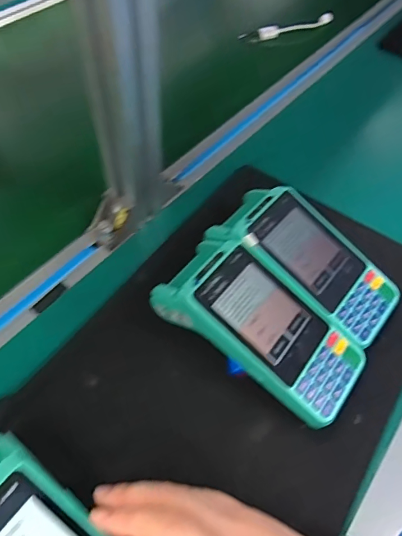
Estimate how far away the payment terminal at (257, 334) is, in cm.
33.2
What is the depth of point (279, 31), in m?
0.679
